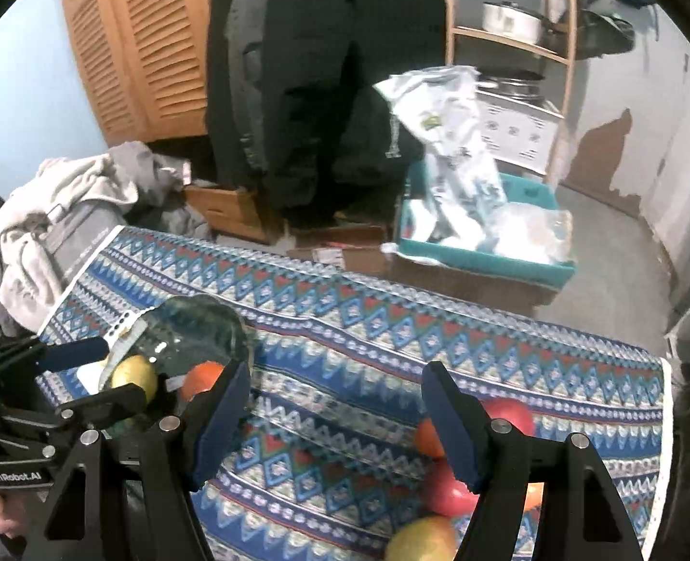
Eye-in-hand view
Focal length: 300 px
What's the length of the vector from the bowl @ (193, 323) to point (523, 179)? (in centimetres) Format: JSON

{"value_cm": 73.4}

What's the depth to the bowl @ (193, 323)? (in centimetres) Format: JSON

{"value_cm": 38.2}

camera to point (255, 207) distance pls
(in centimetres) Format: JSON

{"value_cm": 86.2}

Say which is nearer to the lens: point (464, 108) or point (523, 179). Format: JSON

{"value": "point (464, 108)"}

